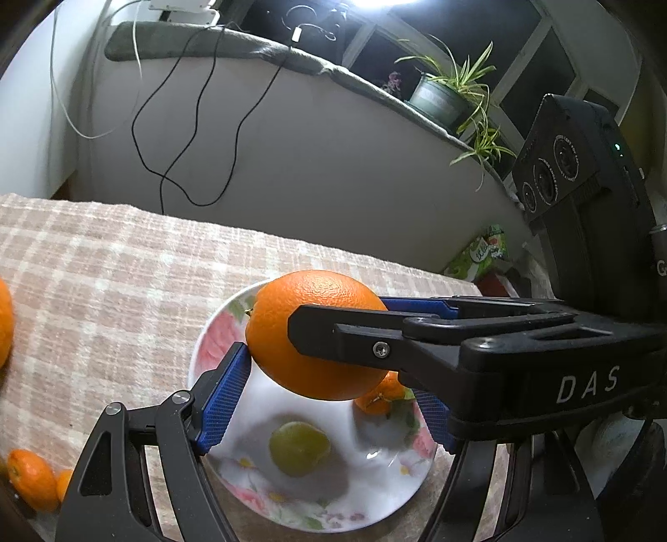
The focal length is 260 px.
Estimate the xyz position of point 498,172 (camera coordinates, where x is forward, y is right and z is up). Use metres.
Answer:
(1.563, 1.328, 0.821)

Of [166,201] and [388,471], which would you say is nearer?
[388,471]

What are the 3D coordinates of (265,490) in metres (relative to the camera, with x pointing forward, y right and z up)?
(0.094, -0.032, -0.109)

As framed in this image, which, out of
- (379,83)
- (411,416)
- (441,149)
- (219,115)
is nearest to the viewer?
(411,416)

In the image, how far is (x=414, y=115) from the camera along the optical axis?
0.445 metres

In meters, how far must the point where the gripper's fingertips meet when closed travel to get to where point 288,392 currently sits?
0.059

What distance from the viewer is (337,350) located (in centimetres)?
8.1

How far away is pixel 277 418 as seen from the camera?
0.144 metres

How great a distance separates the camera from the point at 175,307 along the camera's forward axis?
165 millimetres

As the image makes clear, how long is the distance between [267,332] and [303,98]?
1.450ft

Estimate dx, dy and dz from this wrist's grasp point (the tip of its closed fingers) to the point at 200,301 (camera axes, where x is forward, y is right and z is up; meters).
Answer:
(0.048, -0.098, 0.016)

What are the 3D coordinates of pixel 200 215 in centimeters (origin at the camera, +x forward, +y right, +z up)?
(50.9, -28.5, 13.7)

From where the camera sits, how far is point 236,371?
97 millimetres

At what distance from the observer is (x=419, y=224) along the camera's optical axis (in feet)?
2.321

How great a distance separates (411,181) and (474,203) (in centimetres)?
26.4

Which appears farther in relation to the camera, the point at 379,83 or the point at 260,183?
the point at 379,83

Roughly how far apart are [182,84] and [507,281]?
3.752 feet

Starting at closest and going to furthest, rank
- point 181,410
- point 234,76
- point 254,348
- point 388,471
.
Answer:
point 181,410 → point 254,348 → point 388,471 → point 234,76

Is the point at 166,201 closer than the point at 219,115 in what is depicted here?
No

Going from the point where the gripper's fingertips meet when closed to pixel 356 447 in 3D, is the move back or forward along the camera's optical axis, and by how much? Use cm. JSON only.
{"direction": "forward", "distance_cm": 2.1}

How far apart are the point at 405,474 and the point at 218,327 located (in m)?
0.156

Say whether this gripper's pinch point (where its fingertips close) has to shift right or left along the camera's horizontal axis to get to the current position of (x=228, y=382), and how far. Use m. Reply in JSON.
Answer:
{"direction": "left", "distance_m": 0.038}

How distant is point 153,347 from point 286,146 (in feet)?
1.428

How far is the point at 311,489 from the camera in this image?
0.111 m

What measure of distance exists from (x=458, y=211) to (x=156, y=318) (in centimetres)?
78.3

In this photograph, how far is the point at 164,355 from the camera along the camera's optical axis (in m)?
0.139

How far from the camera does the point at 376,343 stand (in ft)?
0.235
